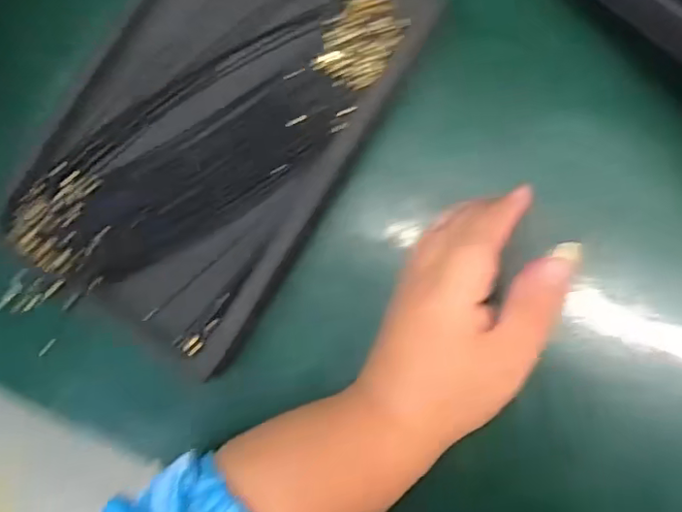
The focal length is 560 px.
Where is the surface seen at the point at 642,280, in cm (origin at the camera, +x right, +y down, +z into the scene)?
(18.1, 1.5, 31.3)

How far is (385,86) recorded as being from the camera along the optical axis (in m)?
0.296

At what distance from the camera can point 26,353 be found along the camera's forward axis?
32.9 cm

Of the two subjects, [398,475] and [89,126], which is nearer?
[398,475]

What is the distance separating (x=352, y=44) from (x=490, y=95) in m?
0.084

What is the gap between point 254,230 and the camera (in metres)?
0.314

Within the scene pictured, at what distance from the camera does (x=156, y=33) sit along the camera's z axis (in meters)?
0.338

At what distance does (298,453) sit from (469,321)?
0.098 metres

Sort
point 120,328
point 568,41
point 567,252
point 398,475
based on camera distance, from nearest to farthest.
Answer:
point 567,252 < point 398,475 < point 568,41 < point 120,328

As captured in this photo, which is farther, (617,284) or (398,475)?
(617,284)

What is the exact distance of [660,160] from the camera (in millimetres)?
291

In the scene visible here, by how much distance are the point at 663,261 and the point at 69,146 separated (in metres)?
0.346

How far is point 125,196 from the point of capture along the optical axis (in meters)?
0.331

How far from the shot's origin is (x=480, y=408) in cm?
24.3

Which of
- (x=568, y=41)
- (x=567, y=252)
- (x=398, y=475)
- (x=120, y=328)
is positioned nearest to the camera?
(x=567, y=252)

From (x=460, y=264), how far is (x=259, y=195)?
0.130 m

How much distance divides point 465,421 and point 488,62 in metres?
0.196

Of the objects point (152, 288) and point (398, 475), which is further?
point (152, 288)

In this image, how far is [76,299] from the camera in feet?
1.070

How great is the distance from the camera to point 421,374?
244mm

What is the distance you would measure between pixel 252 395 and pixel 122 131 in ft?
0.544

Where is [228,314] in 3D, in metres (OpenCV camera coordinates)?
(-0.058, 0.030, 0.313)

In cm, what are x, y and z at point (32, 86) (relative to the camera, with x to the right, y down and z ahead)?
(-20.4, -11.5, 41.1)
